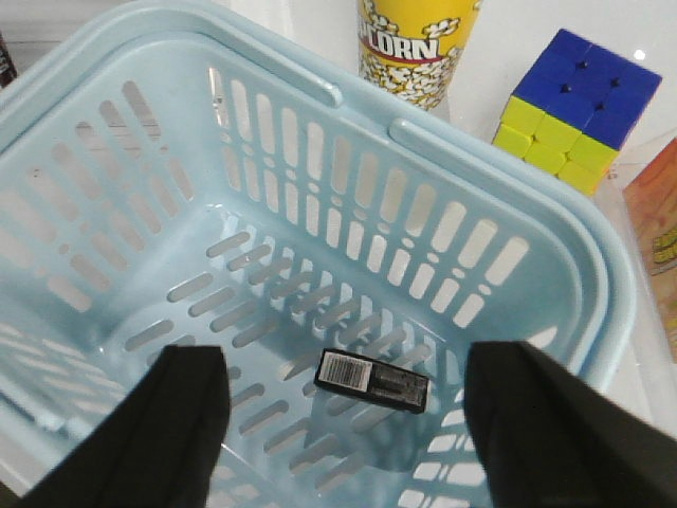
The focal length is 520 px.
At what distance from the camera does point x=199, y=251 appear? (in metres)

0.429

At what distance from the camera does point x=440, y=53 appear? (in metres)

0.423

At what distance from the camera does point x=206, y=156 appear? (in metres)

0.397

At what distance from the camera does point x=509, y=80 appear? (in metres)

0.526

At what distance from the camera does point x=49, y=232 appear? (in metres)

0.319

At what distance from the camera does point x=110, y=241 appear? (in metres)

0.369

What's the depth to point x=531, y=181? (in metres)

0.252

